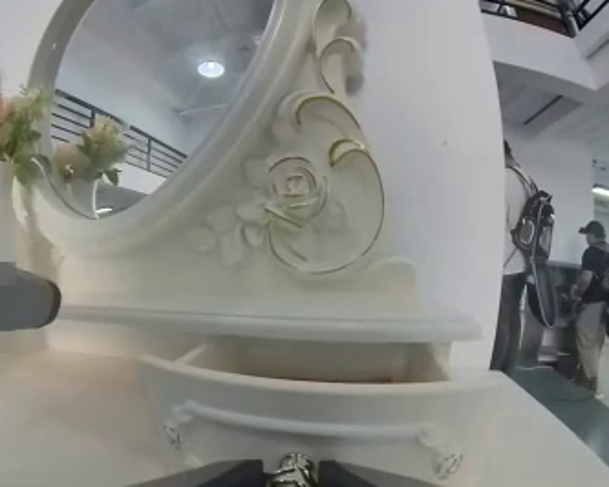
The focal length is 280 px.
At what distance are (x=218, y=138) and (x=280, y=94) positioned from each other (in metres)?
0.075

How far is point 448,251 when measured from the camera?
0.914 feet

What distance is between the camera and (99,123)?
1.414ft

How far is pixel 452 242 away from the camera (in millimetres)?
279

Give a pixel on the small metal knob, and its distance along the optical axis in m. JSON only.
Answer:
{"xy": [291, 484], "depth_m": 0.081}

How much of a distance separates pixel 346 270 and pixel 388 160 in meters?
0.124

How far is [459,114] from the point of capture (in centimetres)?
28.8

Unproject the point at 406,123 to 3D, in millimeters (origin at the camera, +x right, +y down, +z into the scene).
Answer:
(105, -129, 288)

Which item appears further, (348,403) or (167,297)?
(167,297)

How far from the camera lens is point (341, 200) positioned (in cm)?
26.4

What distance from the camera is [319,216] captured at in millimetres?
260

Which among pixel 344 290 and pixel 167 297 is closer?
pixel 344 290

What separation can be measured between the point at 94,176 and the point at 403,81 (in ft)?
1.586

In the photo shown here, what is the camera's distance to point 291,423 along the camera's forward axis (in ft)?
0.304

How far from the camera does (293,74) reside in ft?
0.919

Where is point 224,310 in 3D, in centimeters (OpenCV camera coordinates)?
(-4.7, 3.7, 15.3)

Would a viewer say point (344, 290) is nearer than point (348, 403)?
No

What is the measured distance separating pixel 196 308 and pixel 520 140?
3731mm
